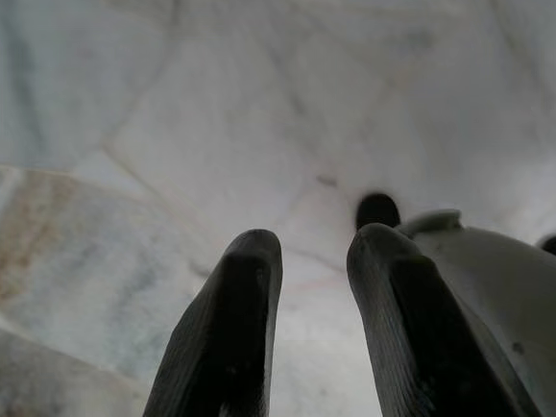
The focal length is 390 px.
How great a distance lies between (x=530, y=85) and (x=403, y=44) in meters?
0.20

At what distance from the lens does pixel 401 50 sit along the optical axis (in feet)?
1.94

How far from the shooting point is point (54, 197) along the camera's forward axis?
68.8 centimetres

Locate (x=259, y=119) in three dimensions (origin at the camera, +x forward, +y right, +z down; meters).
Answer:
(0.627, -0.029, -0.141)

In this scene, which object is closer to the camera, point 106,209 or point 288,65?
point 288,65

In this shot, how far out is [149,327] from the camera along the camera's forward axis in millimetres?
685

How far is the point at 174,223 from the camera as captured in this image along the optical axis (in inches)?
26.08

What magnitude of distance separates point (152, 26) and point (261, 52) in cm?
18.4

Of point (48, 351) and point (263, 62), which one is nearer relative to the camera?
point (263, 62)

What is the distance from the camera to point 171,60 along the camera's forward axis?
2.086 feet

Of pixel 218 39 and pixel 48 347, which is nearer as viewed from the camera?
pixel 218 39

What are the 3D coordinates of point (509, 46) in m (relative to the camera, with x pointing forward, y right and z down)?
(0.577, 0.345, -0.241)

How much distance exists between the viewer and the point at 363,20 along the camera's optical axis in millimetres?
593

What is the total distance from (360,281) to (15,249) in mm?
788

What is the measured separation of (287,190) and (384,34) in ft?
0.92

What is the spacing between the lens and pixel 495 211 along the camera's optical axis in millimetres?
596

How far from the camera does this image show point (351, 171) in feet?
2.02

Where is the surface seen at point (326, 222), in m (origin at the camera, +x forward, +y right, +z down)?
(0.627, 0.077, 0.022)

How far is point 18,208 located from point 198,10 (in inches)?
18.15

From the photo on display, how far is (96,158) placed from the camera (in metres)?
0.67

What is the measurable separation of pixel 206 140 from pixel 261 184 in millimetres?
114
